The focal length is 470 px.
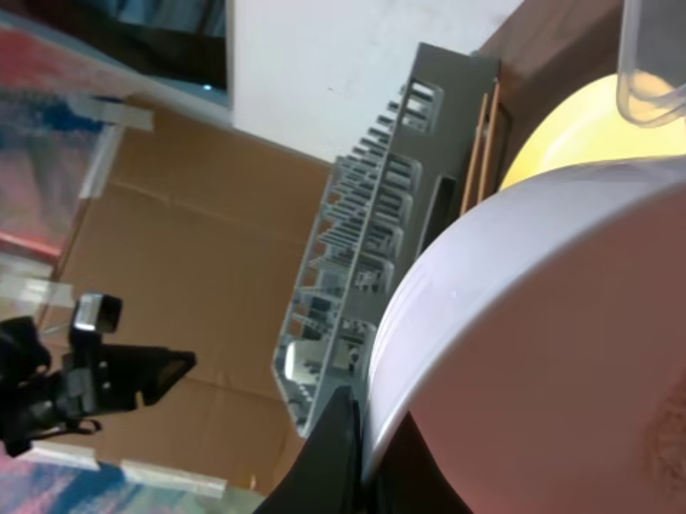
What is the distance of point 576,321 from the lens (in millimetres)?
114

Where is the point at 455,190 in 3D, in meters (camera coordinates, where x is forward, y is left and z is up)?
(0.511, -0.125, 0.074)

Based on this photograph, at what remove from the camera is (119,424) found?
1032 mm

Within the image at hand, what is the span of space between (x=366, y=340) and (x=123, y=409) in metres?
0.261

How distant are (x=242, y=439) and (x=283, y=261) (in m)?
0.424

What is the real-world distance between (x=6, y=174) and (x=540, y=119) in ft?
3.709

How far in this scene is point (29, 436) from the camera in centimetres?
48.7

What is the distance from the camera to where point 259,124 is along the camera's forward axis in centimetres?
111.7

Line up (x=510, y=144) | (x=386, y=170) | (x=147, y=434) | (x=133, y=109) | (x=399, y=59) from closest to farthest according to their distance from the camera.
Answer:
(x=510, y=144) → (x=386, y=170) → (x=399, y=59) → (x=147, y=434) → (x=133, y=109)

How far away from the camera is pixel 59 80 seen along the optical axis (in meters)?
1.096

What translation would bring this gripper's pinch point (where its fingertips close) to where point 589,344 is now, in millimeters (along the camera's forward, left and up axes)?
(21, -60, 12)

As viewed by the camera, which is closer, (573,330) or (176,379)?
(573,330)

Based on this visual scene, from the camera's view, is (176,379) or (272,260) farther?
(272,260)

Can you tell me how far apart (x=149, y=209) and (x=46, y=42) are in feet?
1.510

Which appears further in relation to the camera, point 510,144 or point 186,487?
point 186,487

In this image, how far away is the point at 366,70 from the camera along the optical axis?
75.9 centimetres

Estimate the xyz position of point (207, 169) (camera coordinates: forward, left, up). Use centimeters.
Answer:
(113.8, 32.7, 21.4)

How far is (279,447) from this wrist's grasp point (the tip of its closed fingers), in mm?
1093

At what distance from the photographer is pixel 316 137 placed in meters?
1.080

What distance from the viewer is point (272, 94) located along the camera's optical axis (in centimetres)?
95.8

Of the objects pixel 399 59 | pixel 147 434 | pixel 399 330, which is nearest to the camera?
pixel 399 330

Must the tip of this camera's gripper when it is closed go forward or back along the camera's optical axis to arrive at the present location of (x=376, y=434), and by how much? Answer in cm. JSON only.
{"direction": "back", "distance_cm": 2.3}

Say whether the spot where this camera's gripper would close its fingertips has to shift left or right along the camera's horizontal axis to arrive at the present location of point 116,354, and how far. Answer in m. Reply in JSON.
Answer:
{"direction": "left", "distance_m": 0.235}

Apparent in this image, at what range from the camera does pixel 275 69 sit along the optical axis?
856 mm

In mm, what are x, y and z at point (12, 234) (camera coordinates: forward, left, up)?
(1039, 727, 49)

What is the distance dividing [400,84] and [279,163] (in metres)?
0.487

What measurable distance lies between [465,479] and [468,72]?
0.507m
